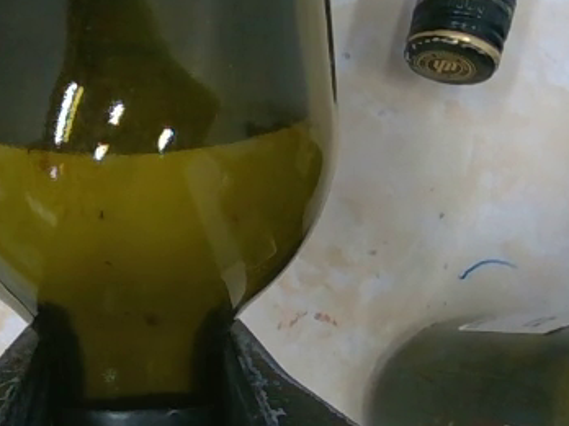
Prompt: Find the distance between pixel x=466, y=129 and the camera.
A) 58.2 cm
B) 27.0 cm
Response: B) 27.0 cm

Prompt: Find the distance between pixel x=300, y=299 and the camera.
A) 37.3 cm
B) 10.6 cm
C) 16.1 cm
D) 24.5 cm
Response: D) 24.5 cm

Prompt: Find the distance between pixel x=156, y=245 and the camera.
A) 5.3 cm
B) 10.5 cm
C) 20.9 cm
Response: B) 10.5 cm

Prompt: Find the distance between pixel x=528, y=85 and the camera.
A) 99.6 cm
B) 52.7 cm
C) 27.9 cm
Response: C) 27.9 cm

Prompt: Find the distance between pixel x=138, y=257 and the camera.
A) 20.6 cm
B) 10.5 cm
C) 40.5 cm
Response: B) 10.5 cm

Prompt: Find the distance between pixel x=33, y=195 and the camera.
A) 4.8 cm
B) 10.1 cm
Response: B) 10.1 cm

